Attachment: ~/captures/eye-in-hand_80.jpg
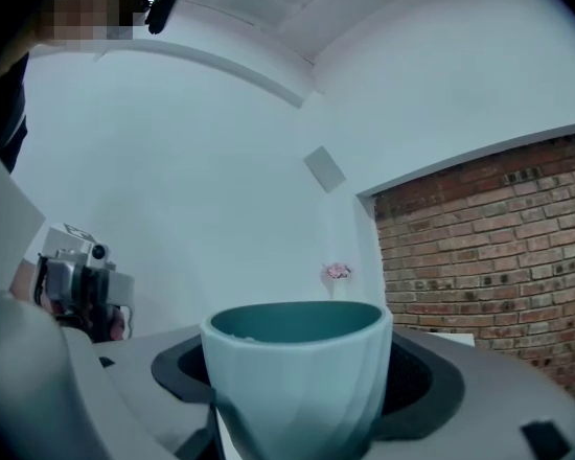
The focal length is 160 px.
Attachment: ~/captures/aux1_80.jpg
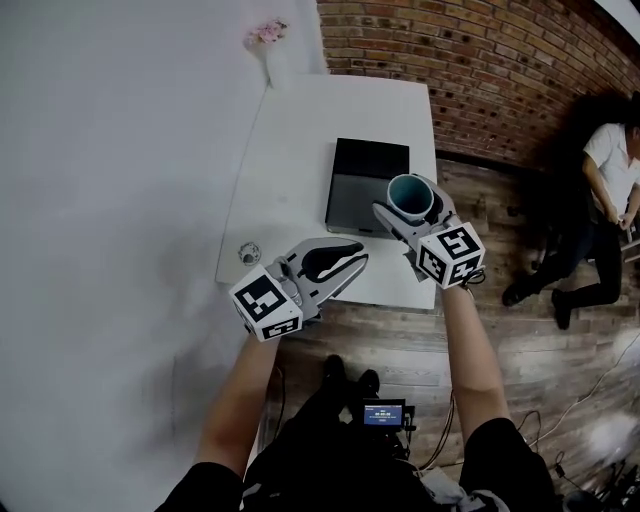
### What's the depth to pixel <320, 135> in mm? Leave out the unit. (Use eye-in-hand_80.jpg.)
727

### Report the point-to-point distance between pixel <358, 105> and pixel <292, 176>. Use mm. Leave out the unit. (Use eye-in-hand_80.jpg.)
639

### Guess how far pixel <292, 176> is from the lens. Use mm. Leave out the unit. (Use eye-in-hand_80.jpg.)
744

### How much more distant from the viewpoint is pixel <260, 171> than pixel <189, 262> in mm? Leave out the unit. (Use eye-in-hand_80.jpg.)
215

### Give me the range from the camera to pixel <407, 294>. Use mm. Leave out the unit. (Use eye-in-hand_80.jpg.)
597

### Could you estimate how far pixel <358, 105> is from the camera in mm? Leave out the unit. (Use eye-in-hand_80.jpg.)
768

